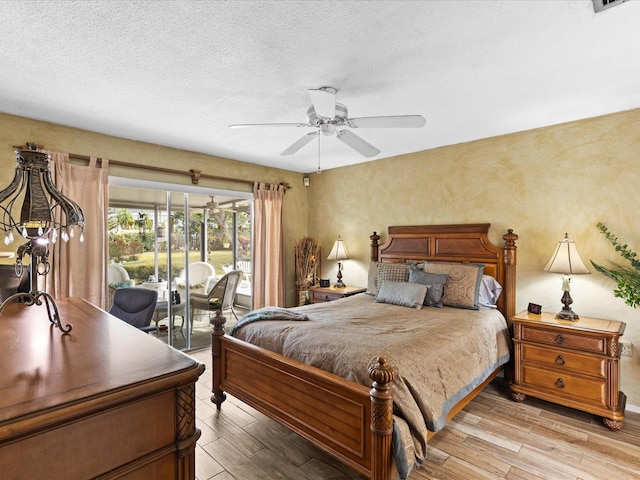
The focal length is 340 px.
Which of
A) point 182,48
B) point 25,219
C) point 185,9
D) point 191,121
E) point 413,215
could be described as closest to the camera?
point 25,219

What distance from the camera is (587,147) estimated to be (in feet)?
10.3

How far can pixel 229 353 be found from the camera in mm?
2871

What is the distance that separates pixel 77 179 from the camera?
11.3ft

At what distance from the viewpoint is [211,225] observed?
470 centimetres

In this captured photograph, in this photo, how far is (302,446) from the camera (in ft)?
7.95

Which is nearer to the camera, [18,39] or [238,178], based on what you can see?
[18,39]

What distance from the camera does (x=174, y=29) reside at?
1.85m

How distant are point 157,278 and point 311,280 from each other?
220cm

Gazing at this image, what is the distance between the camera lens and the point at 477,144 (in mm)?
3822

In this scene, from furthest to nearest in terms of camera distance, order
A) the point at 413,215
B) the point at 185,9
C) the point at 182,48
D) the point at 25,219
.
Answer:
the point at 413,215 → the point at 182,48 → the point at 185,9 → the point at 25,219

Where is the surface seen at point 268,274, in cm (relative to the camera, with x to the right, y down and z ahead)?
(-77, 52, 507)

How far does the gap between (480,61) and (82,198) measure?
376 cm

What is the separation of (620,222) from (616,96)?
42.2 inches

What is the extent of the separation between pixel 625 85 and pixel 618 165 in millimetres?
786

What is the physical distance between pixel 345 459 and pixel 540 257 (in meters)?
2.77

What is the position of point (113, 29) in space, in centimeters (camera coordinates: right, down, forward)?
(-113, -115, 185)

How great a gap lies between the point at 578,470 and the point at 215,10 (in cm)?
344

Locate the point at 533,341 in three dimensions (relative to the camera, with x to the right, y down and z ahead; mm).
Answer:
(1891, 899, 2990)

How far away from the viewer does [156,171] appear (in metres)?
4.03

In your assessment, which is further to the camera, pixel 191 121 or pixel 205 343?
pixel 205 343

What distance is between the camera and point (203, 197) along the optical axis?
4.58m

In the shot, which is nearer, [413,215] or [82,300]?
[82,300]
